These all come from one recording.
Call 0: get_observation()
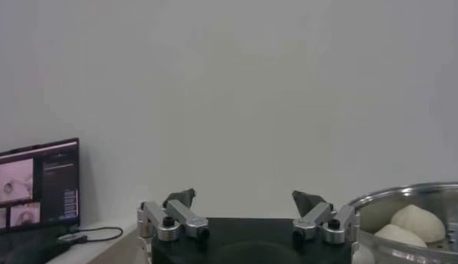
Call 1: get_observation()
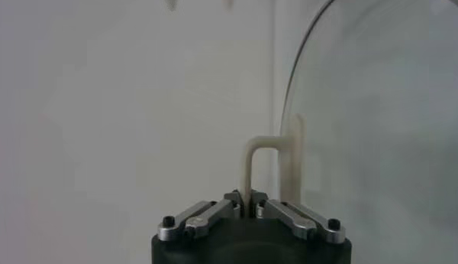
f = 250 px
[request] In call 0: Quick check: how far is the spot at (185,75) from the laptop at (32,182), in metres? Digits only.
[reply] 0.571
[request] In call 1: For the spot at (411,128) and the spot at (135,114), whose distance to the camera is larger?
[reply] spot at (135,114)
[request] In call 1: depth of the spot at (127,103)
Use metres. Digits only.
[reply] 0.541
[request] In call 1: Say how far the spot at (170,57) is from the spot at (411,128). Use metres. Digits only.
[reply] 0.460
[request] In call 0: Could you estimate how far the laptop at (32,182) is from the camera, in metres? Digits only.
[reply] 0.768
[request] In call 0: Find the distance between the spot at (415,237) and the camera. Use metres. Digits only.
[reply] 0.348
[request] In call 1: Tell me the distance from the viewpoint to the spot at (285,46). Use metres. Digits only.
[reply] 0.493
